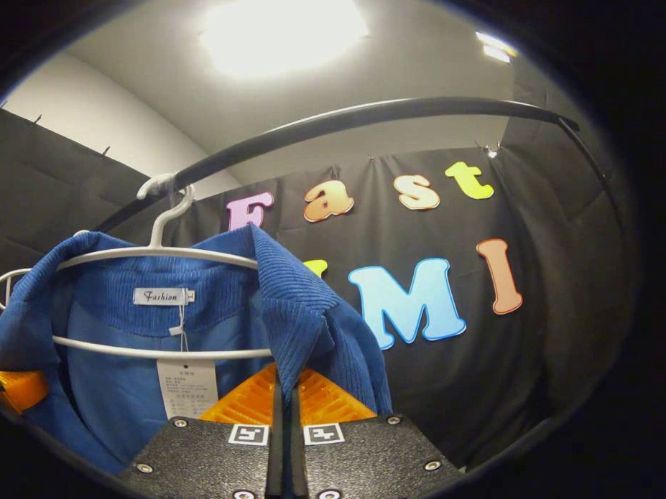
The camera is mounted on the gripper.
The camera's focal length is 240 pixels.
Report the depth value at point column 356, row 233.
1. 1.498 m
2. 0.877 m
=> 2
Report the depth value at point column 150, row 156.
1. 2.467 m
2. 1.342 m
=> 2
Report the depth value at point column 261, row 344.
1. 0.173 m
2. 0.041 m
3. 0.084 m
=> 1
Report the depth value at point column 311, row 340.
1. 0.229 m
2. 0.454 m
3. 0.116 m
4. 0.058 m
=> 3
Report the depth value at point column 251, row 383.
1. 0.097 m
2. 0.182 m
=> 1
